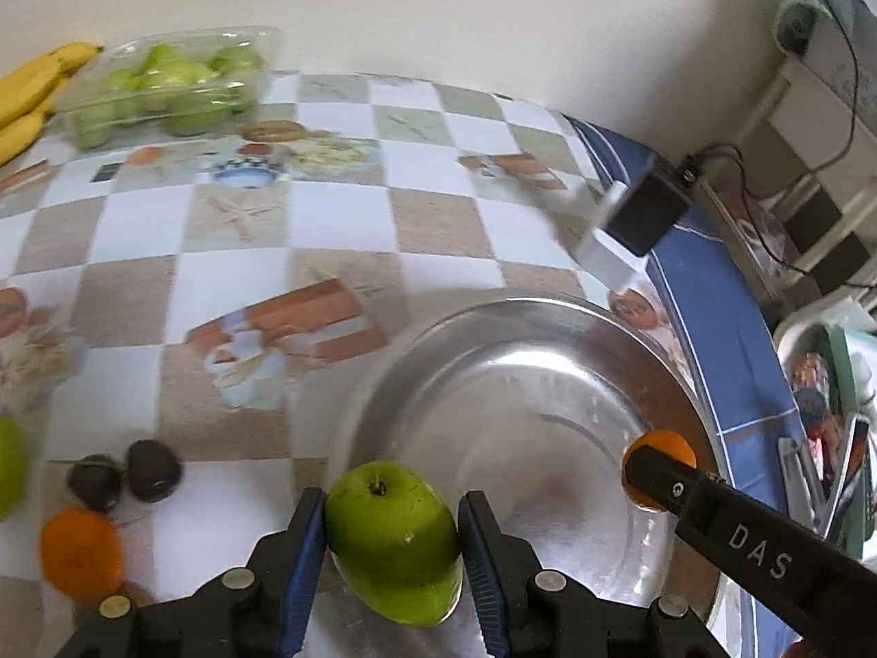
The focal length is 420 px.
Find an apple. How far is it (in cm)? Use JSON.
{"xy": [391, 541], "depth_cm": 9.9}
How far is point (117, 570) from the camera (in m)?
0.134
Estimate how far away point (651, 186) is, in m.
0.211
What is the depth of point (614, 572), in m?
0.193
